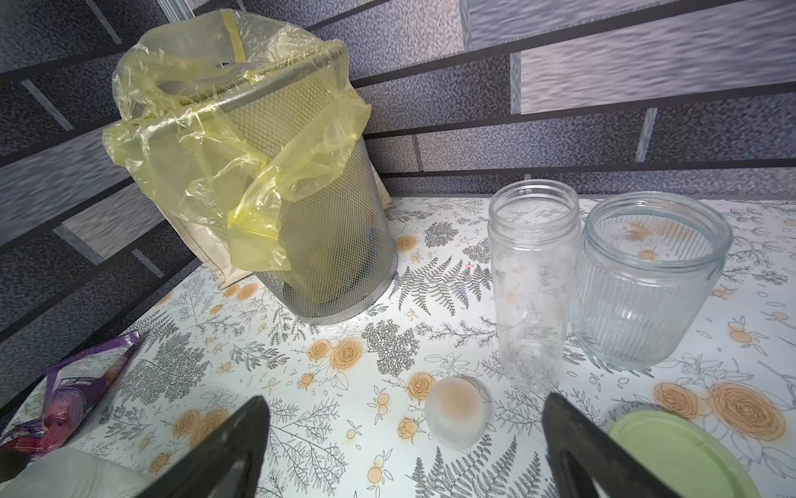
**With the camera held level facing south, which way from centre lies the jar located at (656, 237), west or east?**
west

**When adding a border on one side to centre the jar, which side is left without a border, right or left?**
left

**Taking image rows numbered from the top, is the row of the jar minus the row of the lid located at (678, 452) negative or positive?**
negative

